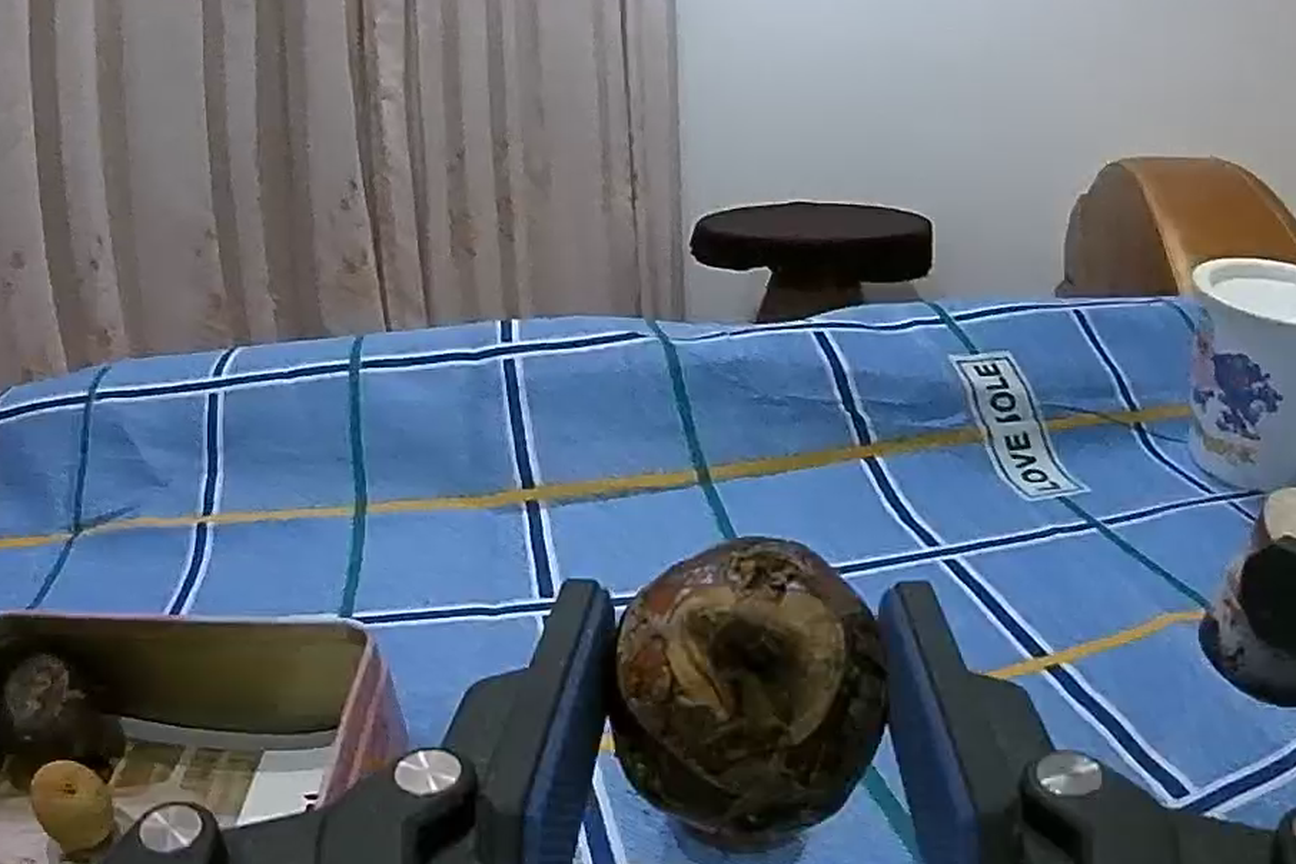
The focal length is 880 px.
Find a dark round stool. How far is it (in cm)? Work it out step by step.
Pixel: (813, 246)
Edge pixels: (713, 268), (932, 248)
Size in the image = sqrt((932 - 713)^2 + (268 - 248)^2) = 220 px
Actual size: about 54.9 cm
Depth = focal length * actual size / size in the image = 880 * 54.9 / 220 = 219.6 cm
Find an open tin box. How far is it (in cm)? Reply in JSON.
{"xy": [216, 675], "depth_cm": 22.0}
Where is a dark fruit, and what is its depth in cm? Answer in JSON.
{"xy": [52, 704], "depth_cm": 19.4}
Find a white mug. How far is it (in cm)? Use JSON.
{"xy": [1282, 382], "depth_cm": 35.4}
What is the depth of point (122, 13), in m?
0.938
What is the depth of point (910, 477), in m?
0.399
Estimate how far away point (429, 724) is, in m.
0.244
